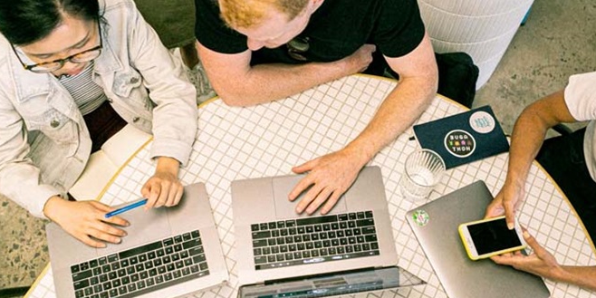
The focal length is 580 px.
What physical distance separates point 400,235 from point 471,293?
0.68 feet

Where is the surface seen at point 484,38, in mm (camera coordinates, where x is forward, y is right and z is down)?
(2035, 658, -390)

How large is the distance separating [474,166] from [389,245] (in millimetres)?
326

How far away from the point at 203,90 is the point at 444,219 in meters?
0.88

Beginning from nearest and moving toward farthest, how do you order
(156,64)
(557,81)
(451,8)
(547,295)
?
(547,295) < (156,64) < (451,8) < (557,81)

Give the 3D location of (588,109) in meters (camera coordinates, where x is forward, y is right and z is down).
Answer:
(1.45, 0.74, -0.10)

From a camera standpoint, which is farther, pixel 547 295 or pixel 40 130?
pixel 40 130

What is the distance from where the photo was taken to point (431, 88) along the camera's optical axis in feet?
5.05

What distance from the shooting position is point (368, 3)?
4.74 ft

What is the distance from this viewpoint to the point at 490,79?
2.54 metres

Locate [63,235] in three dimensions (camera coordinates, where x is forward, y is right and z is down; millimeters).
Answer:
(1362, -533, 199)

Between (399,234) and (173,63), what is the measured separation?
0.77 meters

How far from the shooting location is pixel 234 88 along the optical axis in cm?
152

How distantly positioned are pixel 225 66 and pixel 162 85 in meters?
0.21

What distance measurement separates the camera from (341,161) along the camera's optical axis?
143cm

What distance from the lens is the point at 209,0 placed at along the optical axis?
1.41m

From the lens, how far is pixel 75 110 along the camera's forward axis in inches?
62.5

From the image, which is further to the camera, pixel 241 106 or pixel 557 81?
pixel 557 81

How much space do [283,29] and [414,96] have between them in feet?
1.36

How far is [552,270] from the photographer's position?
1305mm

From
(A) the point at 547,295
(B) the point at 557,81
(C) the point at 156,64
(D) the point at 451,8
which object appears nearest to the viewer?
(A) the point at 547,295

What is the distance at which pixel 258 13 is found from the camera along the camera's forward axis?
4.03 feet

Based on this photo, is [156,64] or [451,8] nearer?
[156,64]
